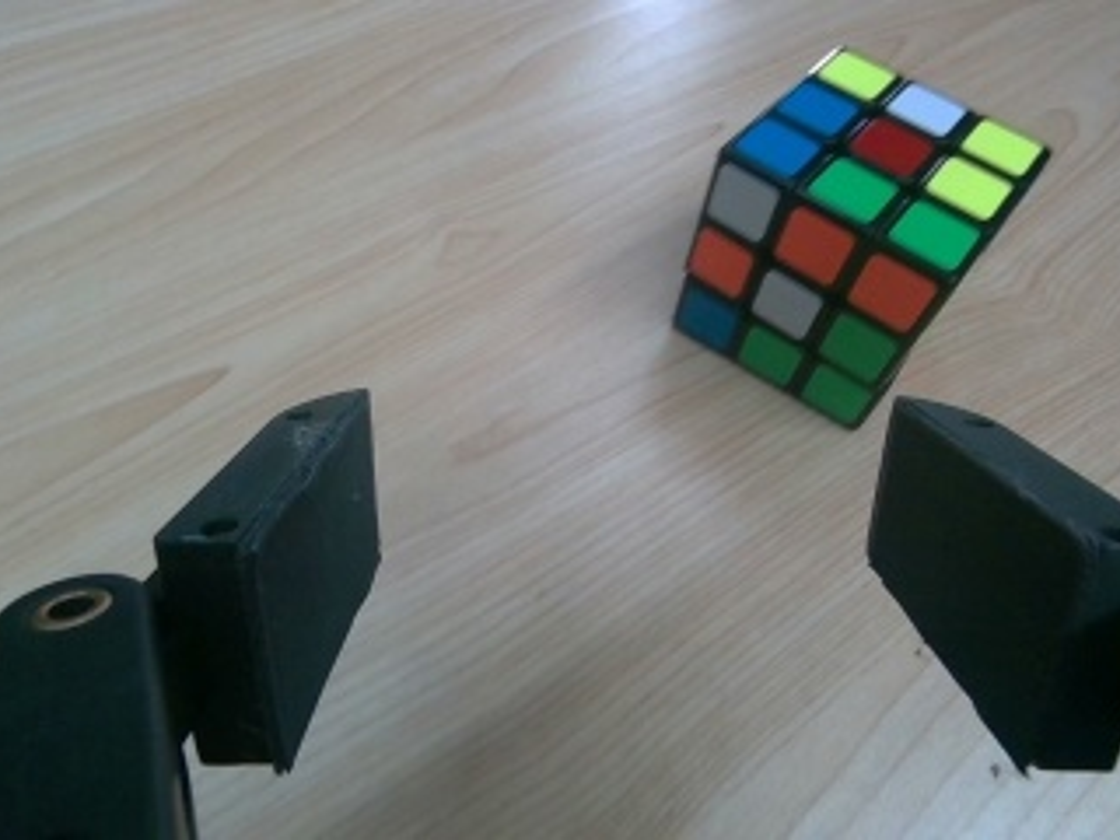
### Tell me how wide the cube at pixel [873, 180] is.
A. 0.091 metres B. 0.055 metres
B

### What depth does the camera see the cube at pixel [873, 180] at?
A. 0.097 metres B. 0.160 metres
B

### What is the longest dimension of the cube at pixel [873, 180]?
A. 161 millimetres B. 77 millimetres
B

